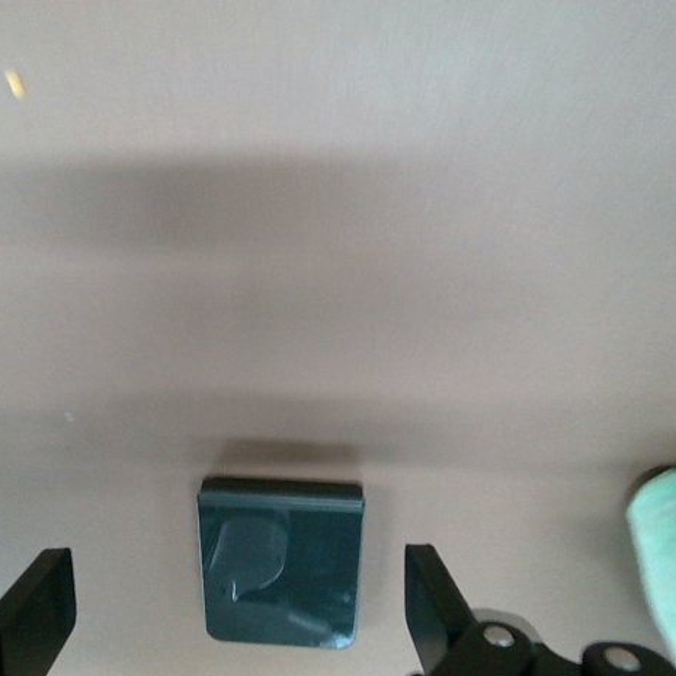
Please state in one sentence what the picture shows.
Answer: The picture shows a glossy, dark teal, square-shaped object on a pale grey surface, with black gripper parts at the lower edge and part of a mint-green object at the right.
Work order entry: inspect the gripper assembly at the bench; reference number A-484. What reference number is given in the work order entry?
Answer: A-484
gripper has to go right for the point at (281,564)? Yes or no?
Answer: yes
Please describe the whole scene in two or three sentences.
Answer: A plain, pale grey surface with soft shadows fills most of the view. A shiny, dark teal, roughly square object lies near the bottom between two black gripper fingers, and a mint-green object is partly visible at the right edge. A tiny yellowish fragment appears near the upper left corner.
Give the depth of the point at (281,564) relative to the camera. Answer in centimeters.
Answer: roughly 24.5 centimetres
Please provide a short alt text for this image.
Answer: Glossy dark square object between black gripper fingers on a pale grey surface.
